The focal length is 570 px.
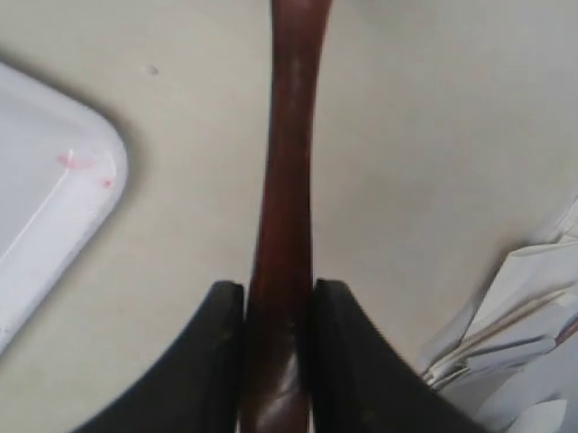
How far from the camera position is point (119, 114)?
203 mm

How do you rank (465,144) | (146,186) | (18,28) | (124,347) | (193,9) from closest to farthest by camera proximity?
(18,28) < (193,9) < (146,186) < (124,347) < (465,144)

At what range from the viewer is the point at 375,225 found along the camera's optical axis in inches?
12.91

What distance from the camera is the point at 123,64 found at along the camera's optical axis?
0.193 metres

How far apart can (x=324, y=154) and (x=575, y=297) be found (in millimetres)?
333

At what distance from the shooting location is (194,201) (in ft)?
0.806

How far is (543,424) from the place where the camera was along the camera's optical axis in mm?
741

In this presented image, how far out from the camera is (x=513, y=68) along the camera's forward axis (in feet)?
1.001

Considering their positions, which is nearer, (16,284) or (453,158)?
(16,284)

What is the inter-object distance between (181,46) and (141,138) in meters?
0.038

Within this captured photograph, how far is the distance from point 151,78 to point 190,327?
0.129 meters

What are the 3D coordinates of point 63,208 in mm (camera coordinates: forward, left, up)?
(208, 81, 3)

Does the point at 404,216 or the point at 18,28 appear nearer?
the point at 18,28

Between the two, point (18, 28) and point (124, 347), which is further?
point (124, 347)

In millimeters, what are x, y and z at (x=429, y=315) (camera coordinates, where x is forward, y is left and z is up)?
(427, -102, -71)

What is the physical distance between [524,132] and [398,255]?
0.106 metres

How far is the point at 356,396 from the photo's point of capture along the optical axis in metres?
0.078

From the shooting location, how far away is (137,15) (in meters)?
0.185

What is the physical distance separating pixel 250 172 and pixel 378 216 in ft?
0.329

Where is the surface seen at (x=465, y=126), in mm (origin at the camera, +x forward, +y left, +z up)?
(315, -97, 49)

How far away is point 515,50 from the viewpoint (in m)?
0.297

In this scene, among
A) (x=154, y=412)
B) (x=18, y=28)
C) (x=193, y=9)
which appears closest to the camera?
(x=154, y=412)
